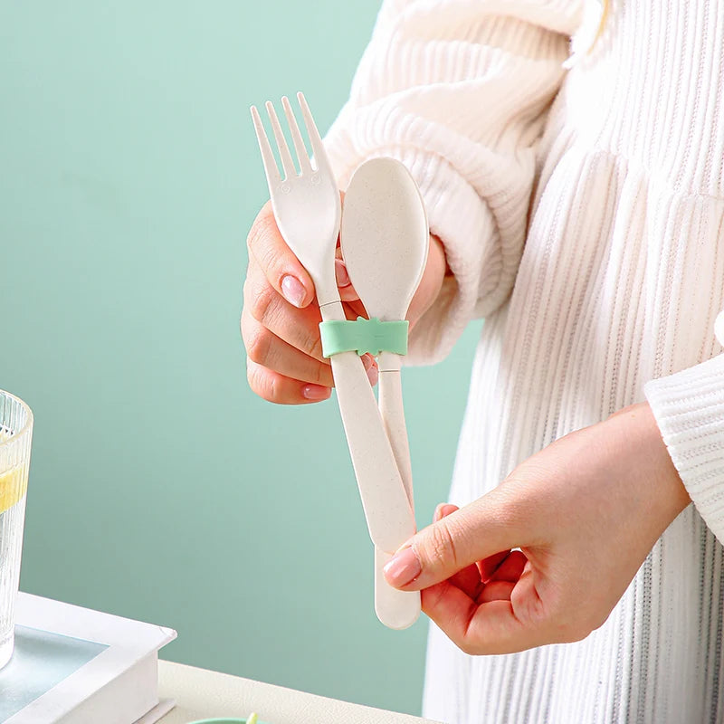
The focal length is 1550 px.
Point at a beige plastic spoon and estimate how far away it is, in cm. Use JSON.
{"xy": [387, 296], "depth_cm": 59.2}
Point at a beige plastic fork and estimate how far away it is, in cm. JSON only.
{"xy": [317, 256], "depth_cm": 58.3}
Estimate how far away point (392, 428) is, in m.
0.585
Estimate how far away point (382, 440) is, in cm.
57.7
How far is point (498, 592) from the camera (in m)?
0.612
